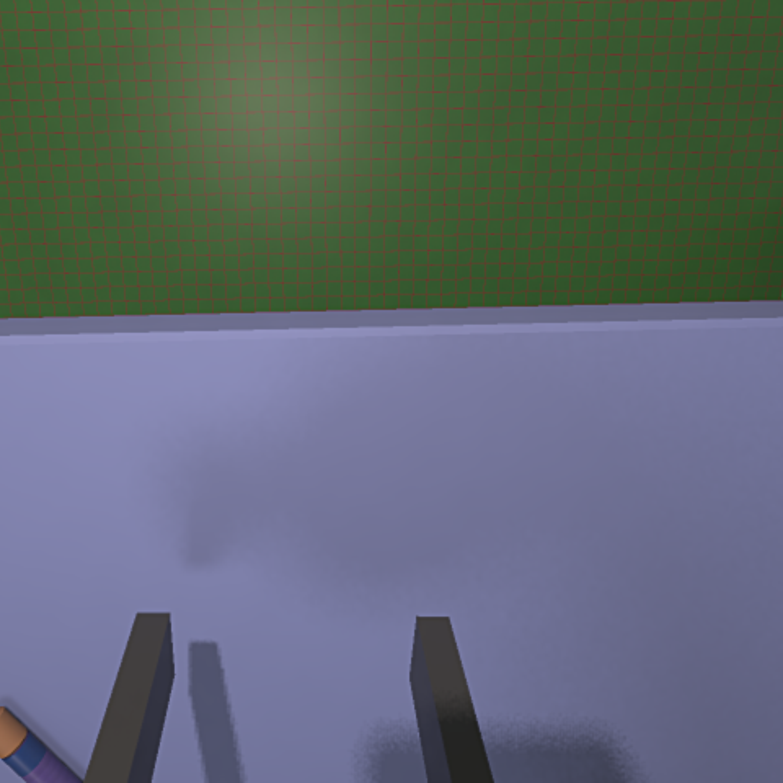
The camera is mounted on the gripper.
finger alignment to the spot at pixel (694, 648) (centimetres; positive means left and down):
(-12, 3)
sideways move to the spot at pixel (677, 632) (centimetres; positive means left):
-11
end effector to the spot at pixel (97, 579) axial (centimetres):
3
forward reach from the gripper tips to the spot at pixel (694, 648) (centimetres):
3
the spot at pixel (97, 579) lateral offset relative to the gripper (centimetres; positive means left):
6
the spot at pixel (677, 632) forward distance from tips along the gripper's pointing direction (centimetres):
3
